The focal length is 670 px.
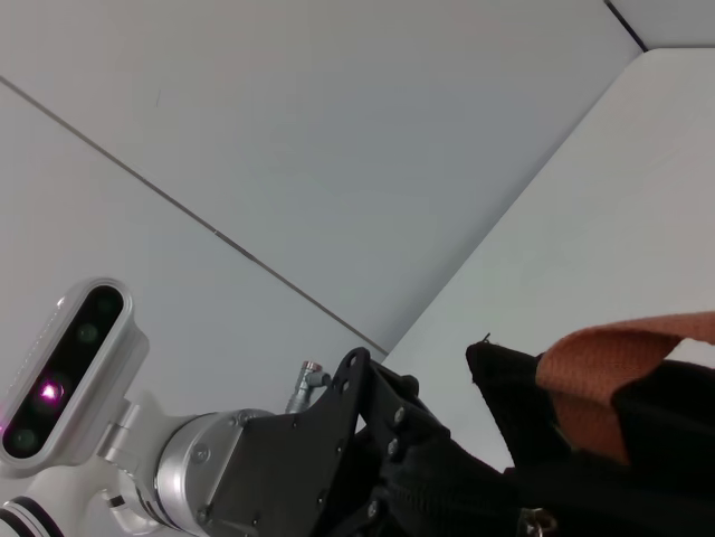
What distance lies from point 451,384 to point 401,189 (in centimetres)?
20.1

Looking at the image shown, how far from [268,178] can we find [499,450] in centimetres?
31.6

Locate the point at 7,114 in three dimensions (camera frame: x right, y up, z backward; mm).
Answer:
(-290, 126, -553)

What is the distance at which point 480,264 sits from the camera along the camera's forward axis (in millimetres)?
660

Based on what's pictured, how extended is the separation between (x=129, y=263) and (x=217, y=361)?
13.0 cm

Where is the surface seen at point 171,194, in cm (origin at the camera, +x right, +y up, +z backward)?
(-17.4, 6.8, -61.0)

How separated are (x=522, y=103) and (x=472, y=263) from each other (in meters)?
0.165

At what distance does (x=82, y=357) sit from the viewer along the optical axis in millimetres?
291

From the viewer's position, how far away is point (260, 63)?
0.593 metres

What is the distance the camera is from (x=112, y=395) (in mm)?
303

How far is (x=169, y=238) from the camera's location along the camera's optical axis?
622 mm

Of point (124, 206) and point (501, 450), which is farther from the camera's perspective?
point (124, 206)

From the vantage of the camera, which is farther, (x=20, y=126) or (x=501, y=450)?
(x=20, y=126)

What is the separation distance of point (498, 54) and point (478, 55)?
0.021 metres

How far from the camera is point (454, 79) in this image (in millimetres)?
646

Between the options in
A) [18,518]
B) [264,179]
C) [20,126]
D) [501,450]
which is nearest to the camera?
[18,518]

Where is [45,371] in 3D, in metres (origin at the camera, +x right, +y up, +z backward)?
(-0.132, -0.042, -0.283)

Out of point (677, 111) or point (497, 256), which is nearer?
point (677, 111)

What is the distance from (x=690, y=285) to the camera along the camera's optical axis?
1.488 feet

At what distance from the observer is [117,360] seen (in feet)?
0.998

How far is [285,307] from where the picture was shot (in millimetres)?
675

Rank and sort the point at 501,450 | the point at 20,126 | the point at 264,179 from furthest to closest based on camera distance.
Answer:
the point at 264,179, the point at 20,126, the point at 501,450

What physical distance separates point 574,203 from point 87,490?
0.448 m
